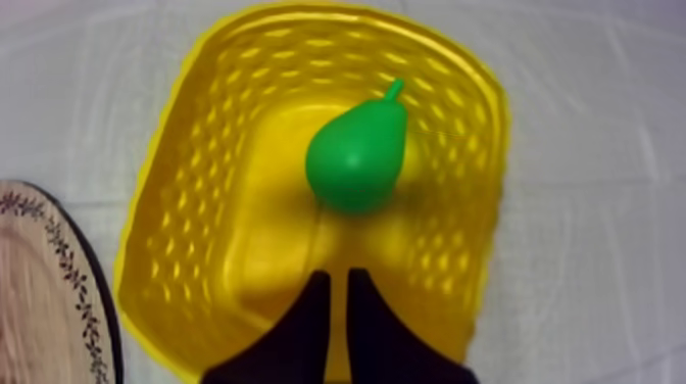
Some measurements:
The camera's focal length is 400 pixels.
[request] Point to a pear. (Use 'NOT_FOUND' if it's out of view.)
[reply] (x=358, y=158)
